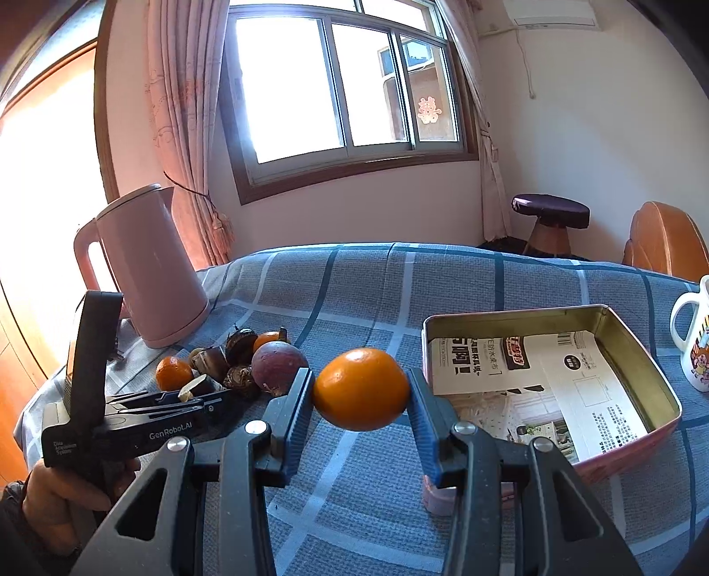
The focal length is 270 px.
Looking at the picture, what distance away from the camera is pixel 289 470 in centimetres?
6.9

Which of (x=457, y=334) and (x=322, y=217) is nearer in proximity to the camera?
(x=457, y=334)

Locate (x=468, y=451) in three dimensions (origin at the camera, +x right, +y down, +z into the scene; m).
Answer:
(0.032, 0.042, 0.066)

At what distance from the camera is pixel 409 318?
0.291 metres

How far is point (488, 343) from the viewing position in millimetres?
230

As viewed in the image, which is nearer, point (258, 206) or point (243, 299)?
point (243, 299)

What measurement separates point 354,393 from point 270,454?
1.60 inches

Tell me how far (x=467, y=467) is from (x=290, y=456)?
5.2 centimetres

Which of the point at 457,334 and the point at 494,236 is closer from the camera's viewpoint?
the point at 457,334

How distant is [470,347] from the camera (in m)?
0.232

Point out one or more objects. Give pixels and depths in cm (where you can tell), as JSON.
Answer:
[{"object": "blue plaid tablecloth", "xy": [399, 283], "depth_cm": 30.8}, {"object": "white mug", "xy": [694, 337]}, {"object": "pink electric kettle", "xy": [151, 265], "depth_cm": 29.7}, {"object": "window", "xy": [337, 83]}, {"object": "dark-cushioned stool", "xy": [551, 212], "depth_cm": 134.7}]

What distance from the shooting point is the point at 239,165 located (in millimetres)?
936

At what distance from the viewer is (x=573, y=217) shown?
1285 millimetres

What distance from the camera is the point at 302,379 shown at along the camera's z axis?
0.109 metres

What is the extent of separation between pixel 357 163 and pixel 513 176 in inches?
61.49

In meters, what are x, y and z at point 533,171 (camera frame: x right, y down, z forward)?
(1.486, -1.132, 1.740)

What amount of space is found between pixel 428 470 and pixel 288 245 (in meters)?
1.230

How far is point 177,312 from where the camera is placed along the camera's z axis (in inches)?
13.26
